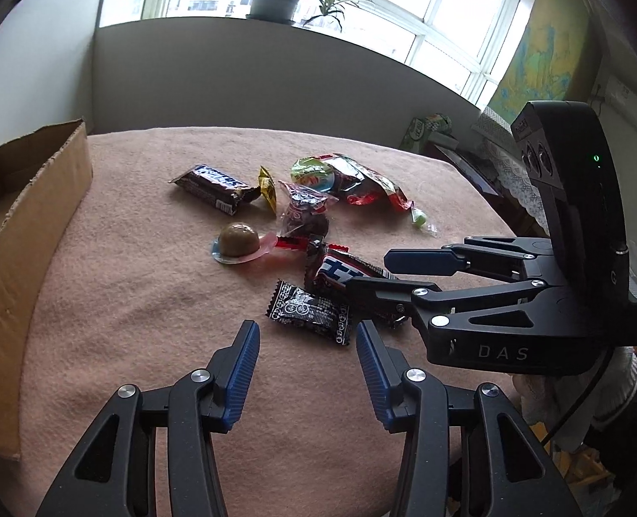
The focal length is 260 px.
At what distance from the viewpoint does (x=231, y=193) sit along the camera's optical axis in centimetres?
18.4

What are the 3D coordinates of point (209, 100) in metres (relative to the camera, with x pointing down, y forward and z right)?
(-0.445, 0.579, -0.300)

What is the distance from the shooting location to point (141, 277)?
13.1cm

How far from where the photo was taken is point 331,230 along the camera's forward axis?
0.713 feet

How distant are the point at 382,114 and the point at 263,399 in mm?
944

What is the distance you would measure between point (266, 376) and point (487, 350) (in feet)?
0.335

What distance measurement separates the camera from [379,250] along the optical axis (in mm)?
216

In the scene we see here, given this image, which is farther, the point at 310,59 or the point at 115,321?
the point at 310,59

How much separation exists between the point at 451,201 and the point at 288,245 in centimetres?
29.9

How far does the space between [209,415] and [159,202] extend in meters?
0.178

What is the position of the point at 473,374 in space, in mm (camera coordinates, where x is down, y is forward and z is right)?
(86, 154, 117)

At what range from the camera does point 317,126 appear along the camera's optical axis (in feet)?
2.532

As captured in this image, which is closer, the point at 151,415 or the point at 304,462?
the point at 151,415

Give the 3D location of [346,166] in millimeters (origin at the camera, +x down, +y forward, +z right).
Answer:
(-93, 249, 28)

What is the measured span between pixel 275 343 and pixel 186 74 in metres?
0.724

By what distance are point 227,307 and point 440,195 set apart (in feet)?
1.127

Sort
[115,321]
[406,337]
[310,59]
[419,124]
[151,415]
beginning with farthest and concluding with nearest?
[419,124]
[310,59]
[406,337]
[115,321]
[151,415]

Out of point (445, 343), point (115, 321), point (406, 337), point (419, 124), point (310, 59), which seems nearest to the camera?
point (445, 343)

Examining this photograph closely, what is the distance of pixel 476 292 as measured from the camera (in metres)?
0.099

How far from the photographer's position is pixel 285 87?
2.072 ft

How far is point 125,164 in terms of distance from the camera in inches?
7.72

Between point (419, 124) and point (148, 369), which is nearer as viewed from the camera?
point (148, 369)

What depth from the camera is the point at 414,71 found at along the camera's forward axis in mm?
691
